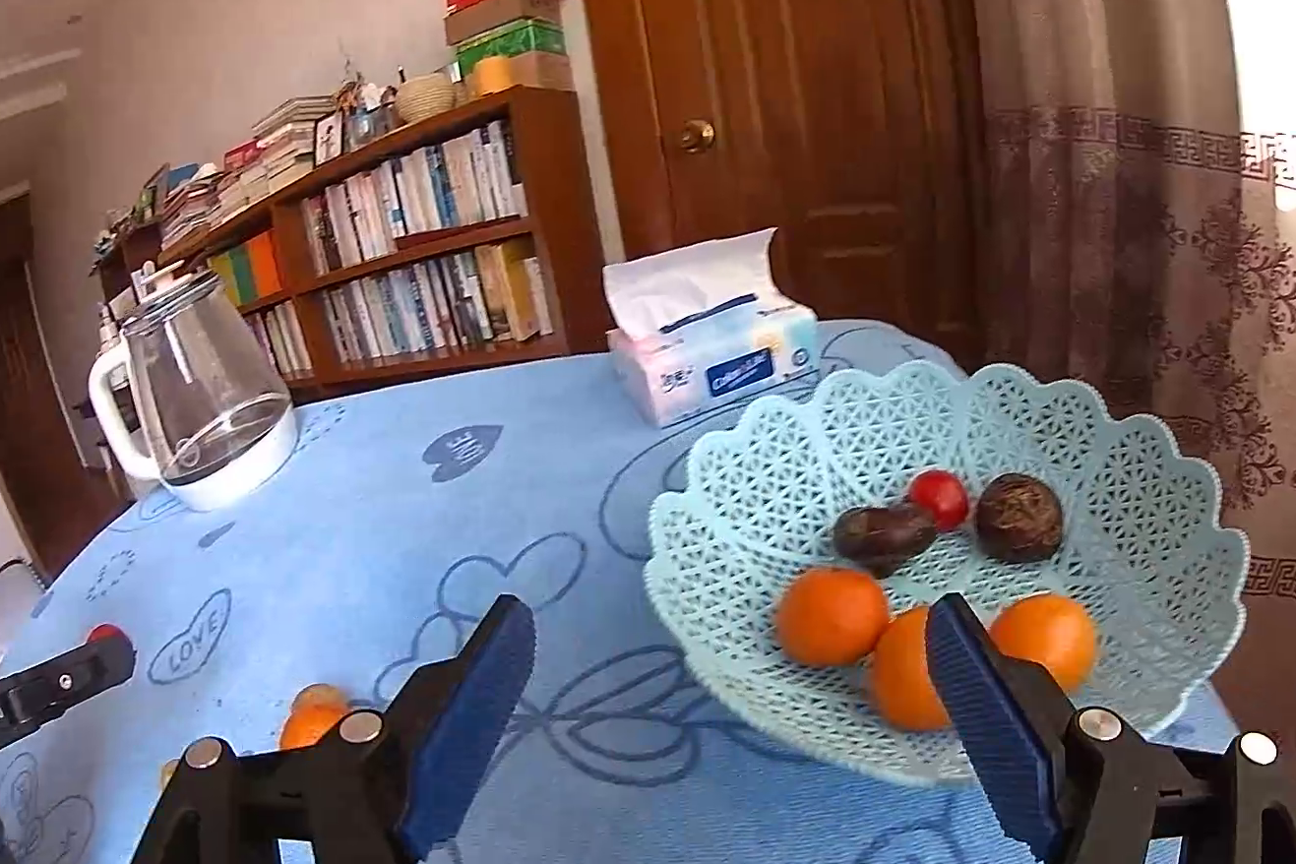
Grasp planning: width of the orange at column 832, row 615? To grasp the orange at column 832, row 615, the gripper must open about 38 mm.
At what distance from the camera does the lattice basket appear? From where the picture was taken, the lattice basket is about 187 mm away.
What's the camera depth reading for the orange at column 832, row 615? The orange at column 832, row 615 appears at a camera distance of 187 mm.
